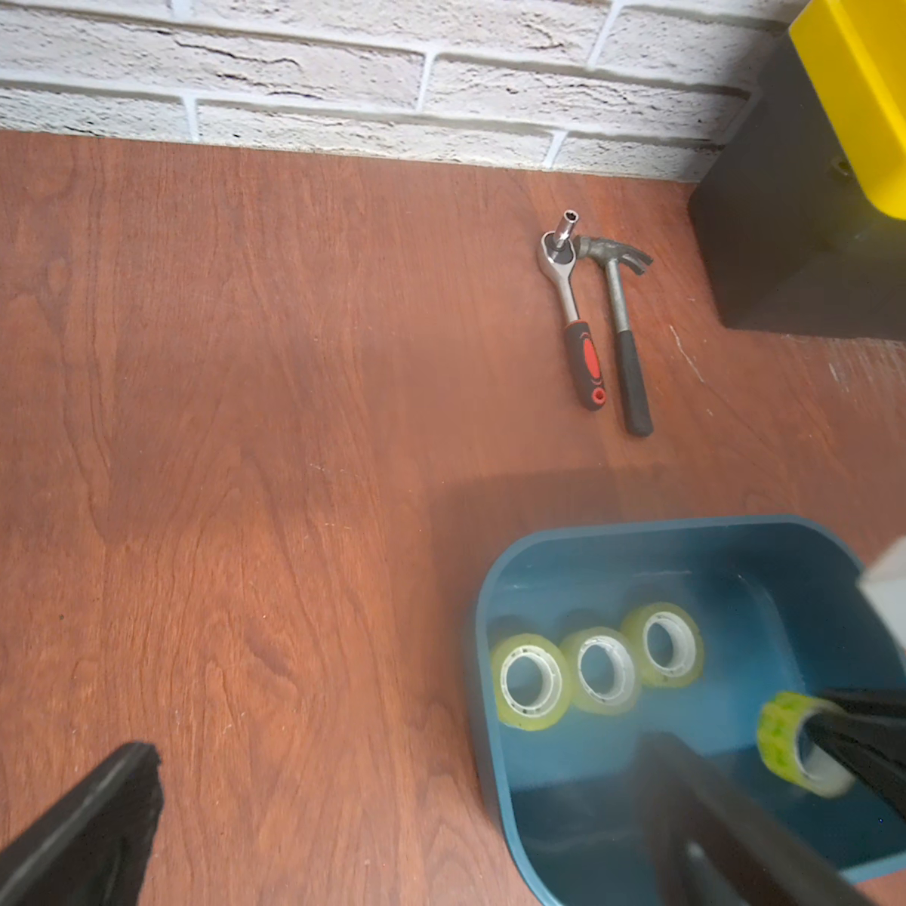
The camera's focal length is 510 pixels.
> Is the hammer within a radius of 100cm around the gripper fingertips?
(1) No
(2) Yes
(2) Yes
